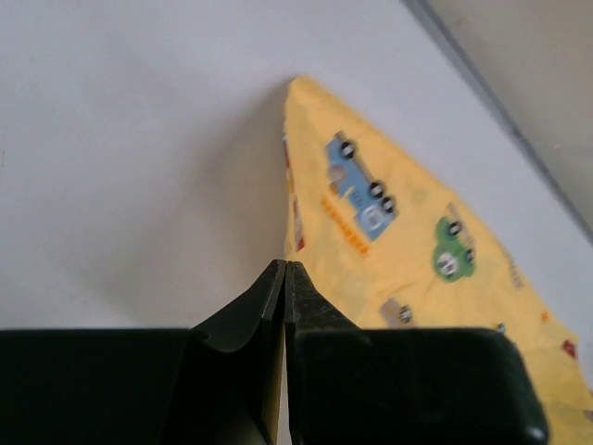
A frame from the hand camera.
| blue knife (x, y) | blue knife not found |
